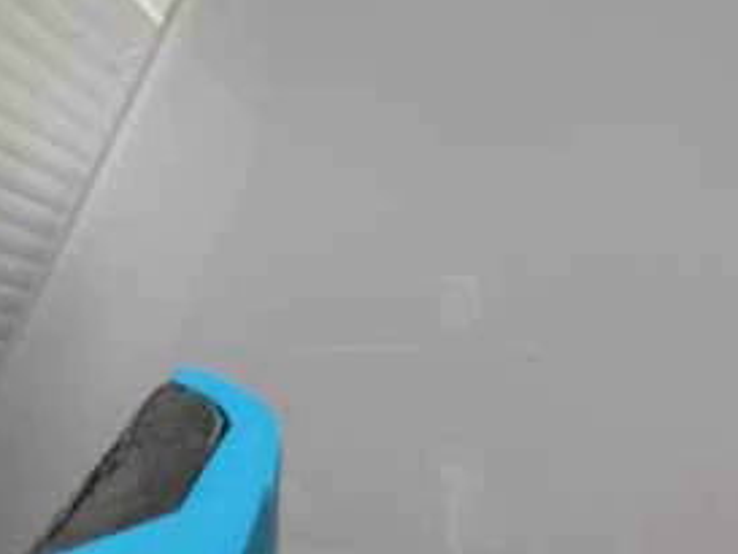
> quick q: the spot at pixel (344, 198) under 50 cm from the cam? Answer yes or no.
yes
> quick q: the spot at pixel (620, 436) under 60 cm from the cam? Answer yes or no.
yes
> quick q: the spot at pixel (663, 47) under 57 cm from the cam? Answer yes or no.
yes
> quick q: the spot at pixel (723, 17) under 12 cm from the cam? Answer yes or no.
no
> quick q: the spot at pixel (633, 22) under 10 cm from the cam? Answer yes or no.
no
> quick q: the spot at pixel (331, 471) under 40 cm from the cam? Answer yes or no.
yes
